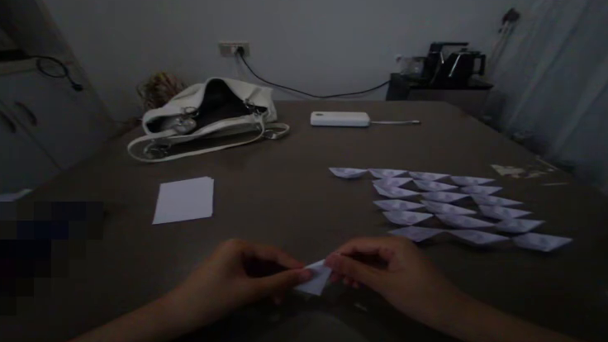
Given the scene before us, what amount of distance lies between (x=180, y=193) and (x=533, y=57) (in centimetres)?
161.9

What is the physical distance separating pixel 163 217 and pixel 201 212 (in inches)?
1.96

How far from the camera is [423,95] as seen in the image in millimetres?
1193

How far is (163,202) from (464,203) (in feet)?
1.406

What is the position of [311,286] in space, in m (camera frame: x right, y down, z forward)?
(0.007, 0.136, 0.247)

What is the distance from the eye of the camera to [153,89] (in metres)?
1.277

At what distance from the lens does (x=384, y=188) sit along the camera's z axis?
0.403 m

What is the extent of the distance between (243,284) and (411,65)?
1427 mm

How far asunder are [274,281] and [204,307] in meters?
0.056

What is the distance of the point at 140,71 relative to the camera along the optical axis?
1480 millimetres

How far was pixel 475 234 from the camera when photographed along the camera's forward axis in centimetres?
32.1

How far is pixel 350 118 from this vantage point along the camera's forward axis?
65.3cm

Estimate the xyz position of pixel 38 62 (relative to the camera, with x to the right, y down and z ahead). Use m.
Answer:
(-0.970, -0.530, 0.929)

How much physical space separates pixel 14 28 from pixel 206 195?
1.209 meters

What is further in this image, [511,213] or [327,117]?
[327,117]

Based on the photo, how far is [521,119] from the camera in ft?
4.060

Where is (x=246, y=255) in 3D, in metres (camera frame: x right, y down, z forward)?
(-0.050, 0.097, 0.238)

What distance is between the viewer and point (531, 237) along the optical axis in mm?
318

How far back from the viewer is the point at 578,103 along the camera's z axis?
39.02 inches
